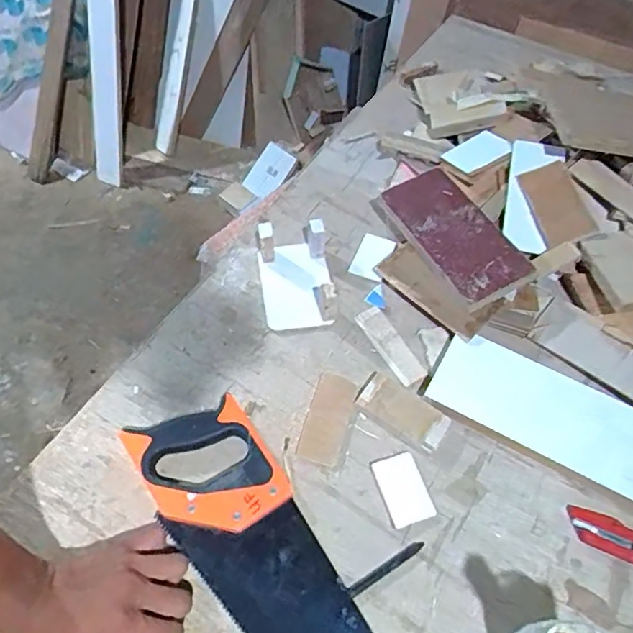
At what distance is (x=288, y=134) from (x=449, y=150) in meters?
1.064

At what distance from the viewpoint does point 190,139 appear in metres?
1.802

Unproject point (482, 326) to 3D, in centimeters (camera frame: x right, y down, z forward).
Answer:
(18.3, 1.1, 59.9)

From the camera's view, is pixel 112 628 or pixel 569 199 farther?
pixel 569 199

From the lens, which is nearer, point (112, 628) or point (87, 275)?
point (112, 628)

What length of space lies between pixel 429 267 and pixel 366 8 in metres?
1.305

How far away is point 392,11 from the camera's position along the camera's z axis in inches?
59.48

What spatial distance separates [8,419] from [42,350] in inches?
7.50

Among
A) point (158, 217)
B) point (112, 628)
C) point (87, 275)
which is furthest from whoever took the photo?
point (158, 217)

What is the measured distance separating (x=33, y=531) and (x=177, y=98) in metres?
1.477

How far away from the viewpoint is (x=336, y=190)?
746 millimetres

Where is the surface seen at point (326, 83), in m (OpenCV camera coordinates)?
(0.032, -0.719, 1.682)

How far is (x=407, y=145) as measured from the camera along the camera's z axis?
0.754m

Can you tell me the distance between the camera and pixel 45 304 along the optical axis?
1447 mm

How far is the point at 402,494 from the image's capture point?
1.713ft

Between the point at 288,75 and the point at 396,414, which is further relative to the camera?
the point at 288,75

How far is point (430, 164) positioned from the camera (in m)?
0.736

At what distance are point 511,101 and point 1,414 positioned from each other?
49.69 inches

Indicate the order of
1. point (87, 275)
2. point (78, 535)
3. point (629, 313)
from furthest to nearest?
point (87, 275), point (629, 313), point (78, 535)

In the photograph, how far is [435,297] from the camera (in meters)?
0.620

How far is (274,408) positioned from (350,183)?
34.6 centimetres

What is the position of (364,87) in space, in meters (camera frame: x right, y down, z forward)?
(0.152, -0.728, 1.728)

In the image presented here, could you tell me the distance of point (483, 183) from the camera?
26.89 inches
